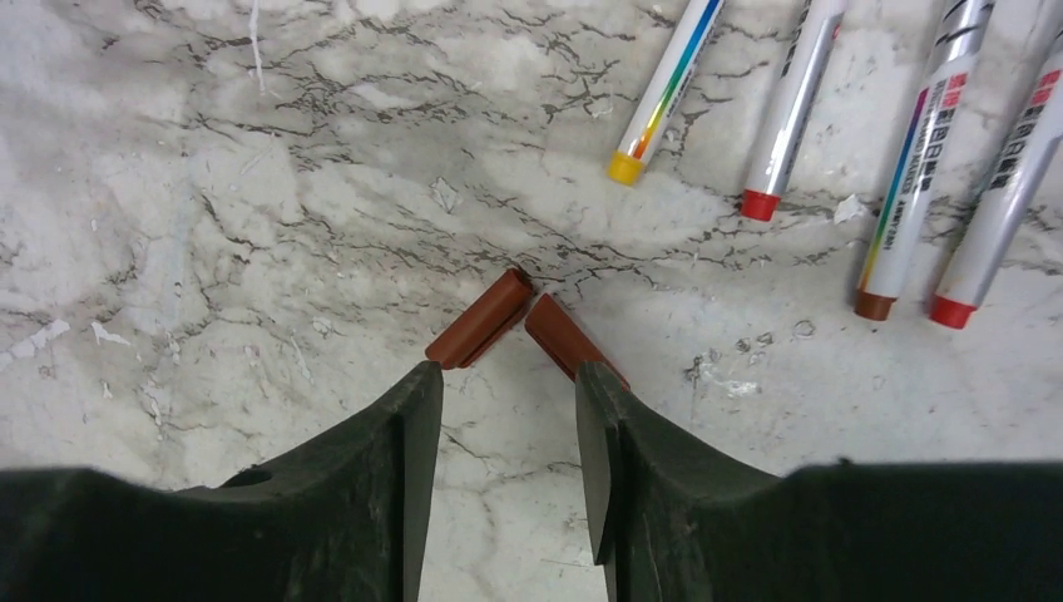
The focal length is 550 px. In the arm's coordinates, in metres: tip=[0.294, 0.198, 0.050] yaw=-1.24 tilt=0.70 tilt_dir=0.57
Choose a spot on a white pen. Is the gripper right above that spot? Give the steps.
White pen: pixel (817, 30)
Where the gripper would land: (532, 341)
Offset right in the image: about 0.077 m
Offset up in the image: about 0.090 m
Image right, in the arm's axes = (cos(yaw), sin(yaw)) = (cos(-1.24), sin(-1.24)) = (0.325, -0.946)
Image up, in the arm's axes = (-sin(yaw), cos(yaw)) = (0.946, 0.325)
Move = offset right * image right + offset up * image up = 0.077 * (0.325, -0.946) + 0.090 * (0.946, 0.325) = (0.110, -0.044) m
Goal = tip + move = (0.294, 0.198) + (0.110, -0.044) = (0.404, 0.154) m
Length of the move = sqrt(0.110^2 + (-0.044)^2) = 0.118 m
Lined up (within 0.02 m)? 0.118 >= 0.02, so no
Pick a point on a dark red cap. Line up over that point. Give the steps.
Dark red cap: pixel (759, 206)
Where the gripper would land: (532, 341)
Offset right in the image: about 0.066 m
Offset up in the image: about 0.045 m
Image right, in the arm's axes = (cos(yaw), sin(yaw)) = (cos(-1.24), sin(-1.24)) = (0.325, -0.946)
Image up, in the arm's axes = (-sin(yaw), cos(yaw)) = (0.946, 0.325)
Move = offset right * image right + offset up * image up = 0.066 * (0.325, -0.946) + 0.045 * (0.946, 0.325) = (0.064, -0.048) m
Goal = tip + move = (0.294, 0.198) + (0.064, -0.048) = (0.358, 0.150) m
Length of the move = sqrt(0.064^2 + (-0.048)^2) = 0.080 m
Lined up before the move (within 0.02 m)? 0.080 >= 0.02, so no
